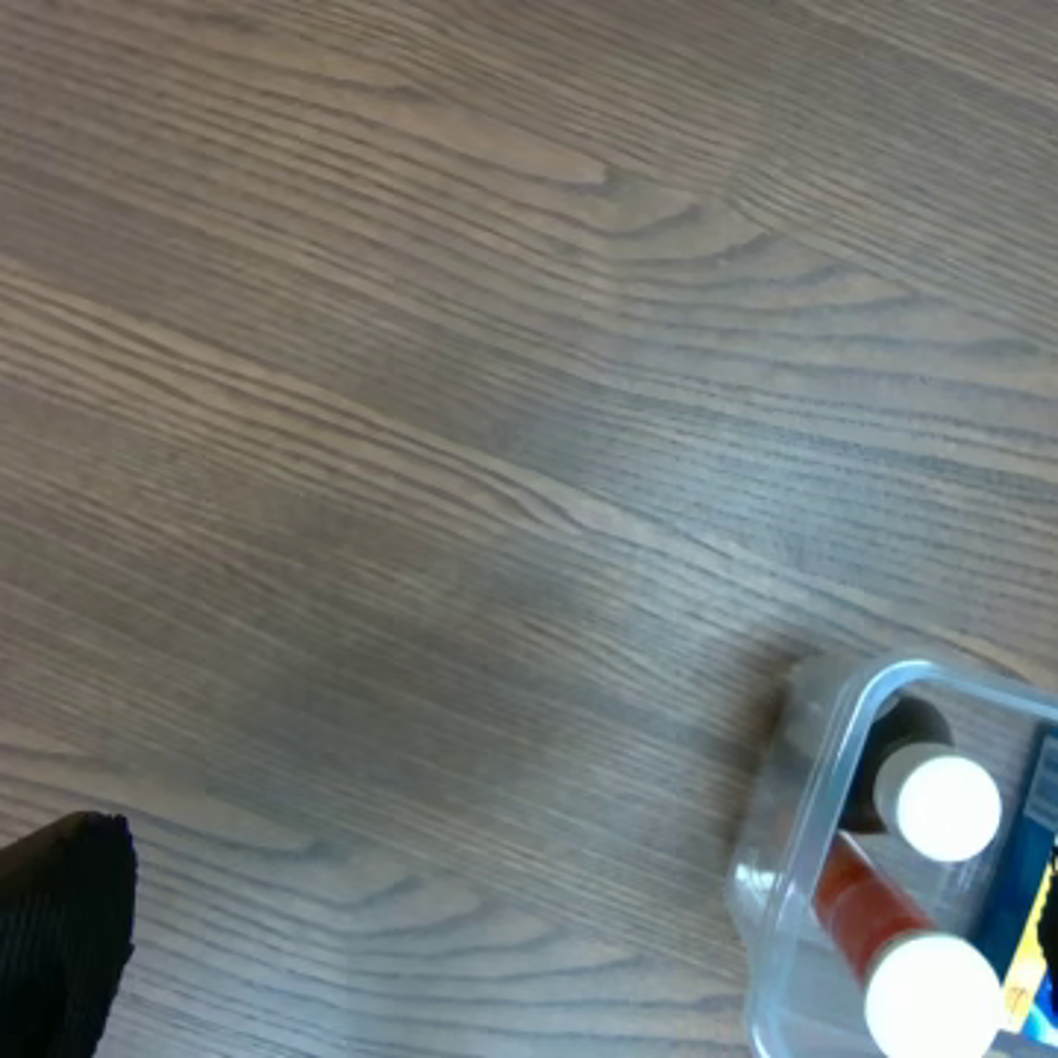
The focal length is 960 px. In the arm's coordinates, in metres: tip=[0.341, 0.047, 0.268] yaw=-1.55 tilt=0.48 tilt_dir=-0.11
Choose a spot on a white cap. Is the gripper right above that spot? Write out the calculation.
White cap: at (930, 988)
Where the gripper would land: (532, 630)
Error right in the image ~ 0.098 m
Error up in the image ~ -0.077 m
Image right, in the arm's axes = (cos(yaw), sin(yaw)) = (cos(-1.55), sin(-1.55)) = (0.021, -1.000)
Image up, in the arm's axes = (-sin(yaw), cos(yaw)) = (1.000, 0.021)
Move = error right * image right + error up * image up = 0.098 * (0.021, -1.000) + (-0.077) * (1.000, 0.021) = (-0.075, -0.100) m
Target = tip + move = (0.341, 0.047) + (-0.075, -0.100) = (0.266, -0.053) m
Length of the move = sqrt((-0.075)**2 + (-0.100)**2) = 0.125 m
Lined up (within 0.02 m)? 0.125 >= 0.02, so no
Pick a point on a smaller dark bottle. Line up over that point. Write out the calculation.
Smaller dark bottle: at (924, 794)
Where the gripper would land: (532, 630)
Error right in the image ~ 0.106 m
Error up in the image ~ -0.034 m
Image right, in the arm's axes = (cos(yaw), sin(yaw)) = (cos(-1.55), sin(-1.55)) = (0.021, -1.000)
Image up, in the arm's axes = (-sin(yaw), cos(yaw)) = (1.000, 0.021)
Move = error right * image right + error up * image up = 0.106 * (0.021, -1.000) + (-0.034) * (1.000, 0.021) = (-0.032, -0.107) m
Target = tip + move = (0.341, 0.047) + (-0.032, -0.107) = (0.309, -0.060) m
Length of the move = sqrt((-0.032)**2 + (-0.107)**2) = 0.112 m
Lined up before the move (within 0.02 m)? 0.112 >= 0.02, so no
